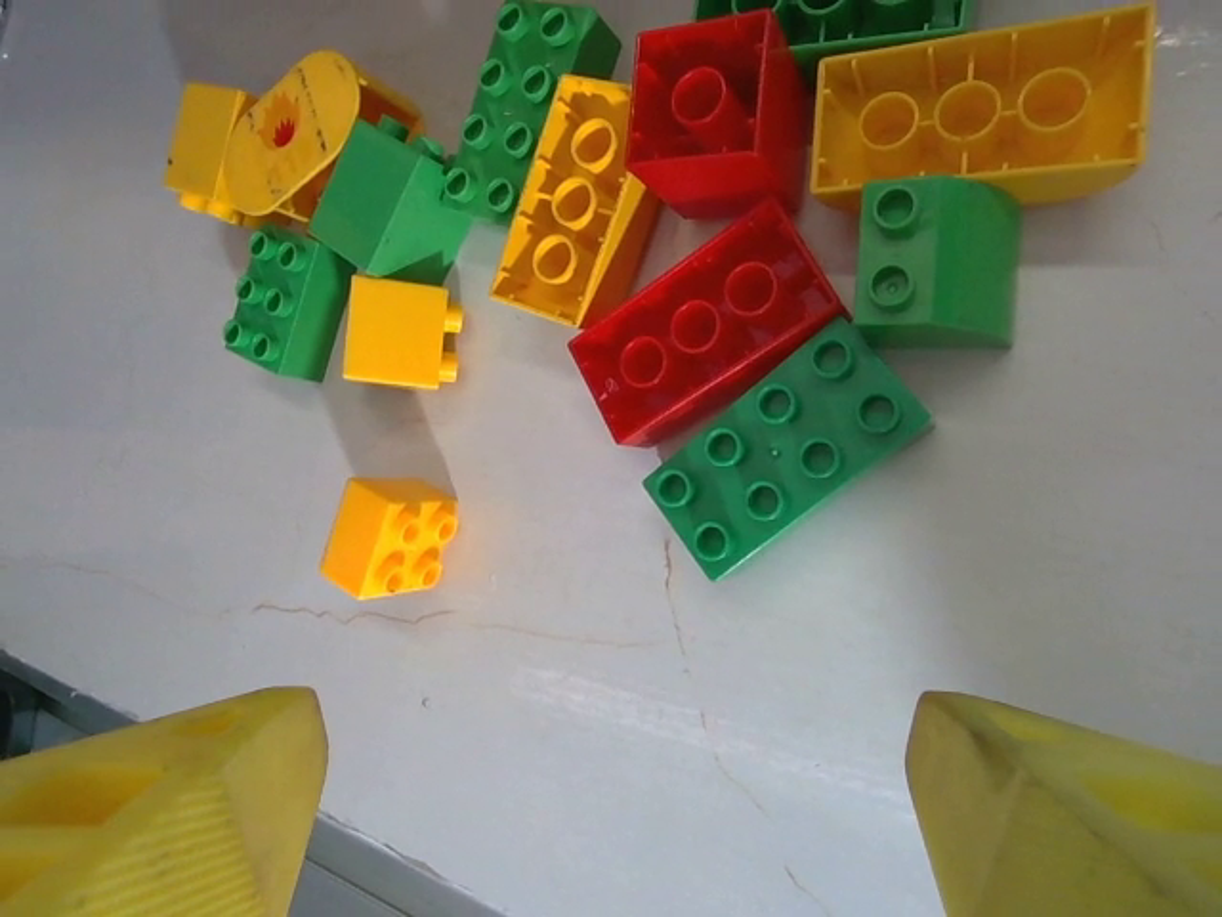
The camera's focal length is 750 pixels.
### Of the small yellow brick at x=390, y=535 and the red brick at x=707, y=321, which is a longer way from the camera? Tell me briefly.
The small yellow brick sits farther back.

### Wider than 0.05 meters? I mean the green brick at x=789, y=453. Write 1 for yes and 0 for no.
0

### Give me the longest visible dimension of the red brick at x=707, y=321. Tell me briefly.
It comes to about 0.063 meters.

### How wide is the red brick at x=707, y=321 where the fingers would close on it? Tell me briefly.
Maybe 0.036 meters.

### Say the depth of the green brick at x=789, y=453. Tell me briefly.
About 0.175 meters.

